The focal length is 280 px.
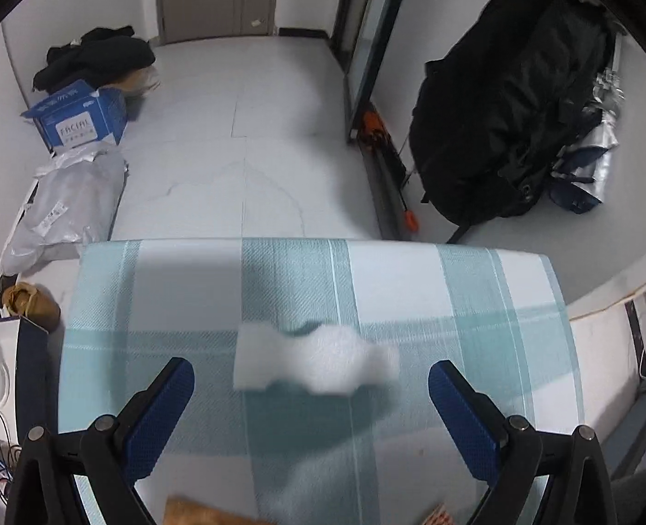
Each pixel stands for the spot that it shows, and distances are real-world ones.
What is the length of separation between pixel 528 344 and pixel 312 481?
20.1 cm

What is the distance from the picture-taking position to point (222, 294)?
0.166 metres

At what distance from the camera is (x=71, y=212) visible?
48.4 cm

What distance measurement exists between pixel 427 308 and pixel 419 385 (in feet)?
0.178

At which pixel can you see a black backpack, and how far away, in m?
(503, 107), 0.259 m

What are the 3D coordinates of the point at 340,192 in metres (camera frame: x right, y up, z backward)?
(0.052, 0.205, -0.818)

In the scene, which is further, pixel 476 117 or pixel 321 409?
pixel 476 117

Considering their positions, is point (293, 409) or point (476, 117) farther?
point (476, 117)

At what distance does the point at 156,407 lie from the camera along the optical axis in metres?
0.068

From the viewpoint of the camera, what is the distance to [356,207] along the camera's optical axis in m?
0.801

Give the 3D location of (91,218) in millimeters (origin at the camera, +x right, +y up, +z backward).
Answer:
(-555, 121, -515)

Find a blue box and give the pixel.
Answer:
[78,117]

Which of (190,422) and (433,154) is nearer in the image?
(190,422)

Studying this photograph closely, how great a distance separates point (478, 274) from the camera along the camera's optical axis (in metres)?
0.211

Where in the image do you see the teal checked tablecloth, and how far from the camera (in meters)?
(471, 292), 0.202 meters

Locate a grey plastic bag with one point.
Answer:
(69,199)

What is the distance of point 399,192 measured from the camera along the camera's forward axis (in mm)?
836

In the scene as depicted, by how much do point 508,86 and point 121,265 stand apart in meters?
0.425

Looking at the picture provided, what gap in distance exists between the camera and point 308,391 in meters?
0.149

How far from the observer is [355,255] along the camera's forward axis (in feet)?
0.643

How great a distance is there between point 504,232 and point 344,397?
0.480 metres
